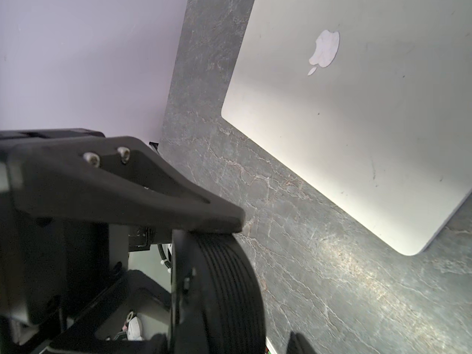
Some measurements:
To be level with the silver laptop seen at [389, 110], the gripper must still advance 134 millimetres.
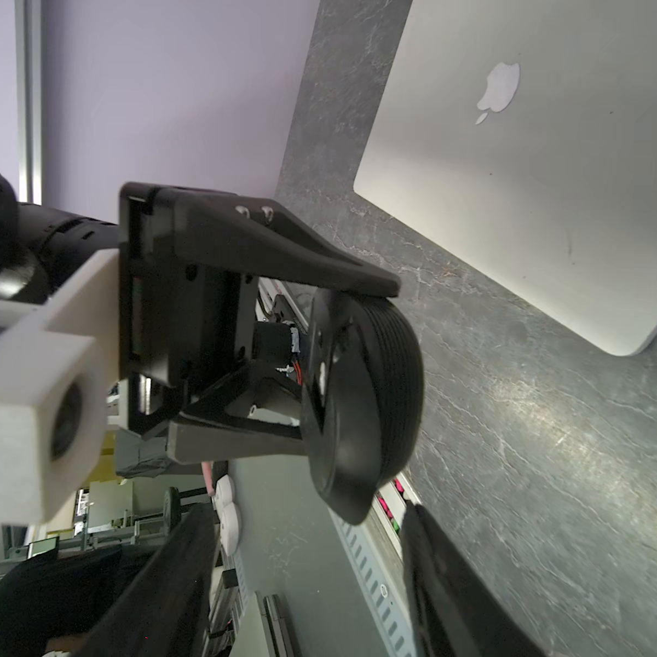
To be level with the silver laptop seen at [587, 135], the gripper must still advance 159 millimetres.
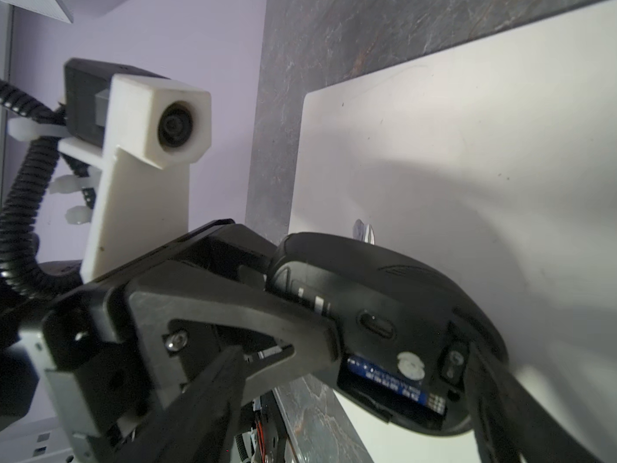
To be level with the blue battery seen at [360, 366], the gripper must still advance 8 millimetres.
